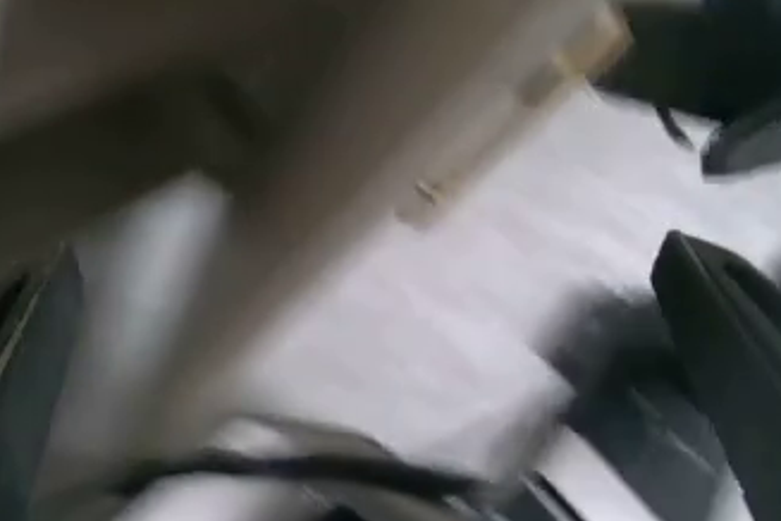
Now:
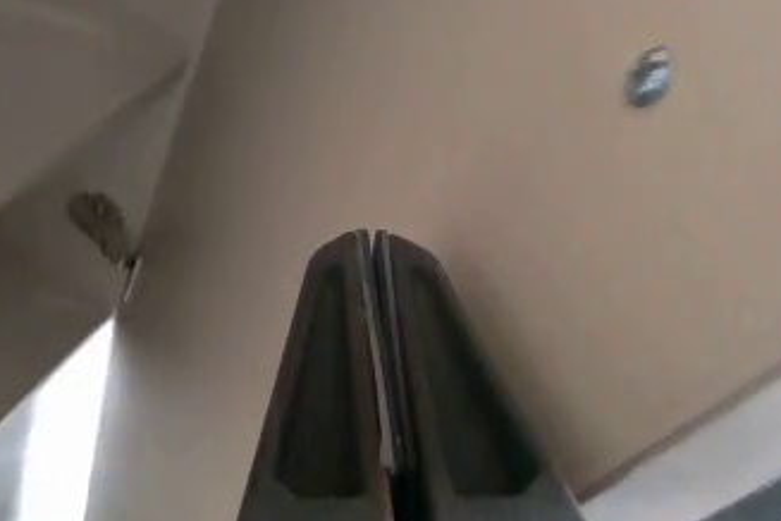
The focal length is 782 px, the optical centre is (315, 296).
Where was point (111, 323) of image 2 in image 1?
[233, 180]
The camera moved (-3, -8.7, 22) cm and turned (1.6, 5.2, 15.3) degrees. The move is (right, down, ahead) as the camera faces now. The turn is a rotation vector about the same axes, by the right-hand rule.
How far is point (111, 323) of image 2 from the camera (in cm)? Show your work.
Same point in image 1: (233, 180)
Lens distortion: small
Corrected for the turn = (233, 180) rotated by (-1.6, -5.2, -15.3) degrees = (136, 236)
Disparity in y = 236 − 323 = -87 px
Pixels from centre = 236 − 296 = -60 px
Depth = (focal length × move down − pixels from centre × move ahead) ÷ disparity = (782 × (-8.7) − (-60) × 22) ÷ (-87) = (-6803.4 − (-1320)) ÷ (-87) = -5483.4 ÷ (-87) = 63.0 cm
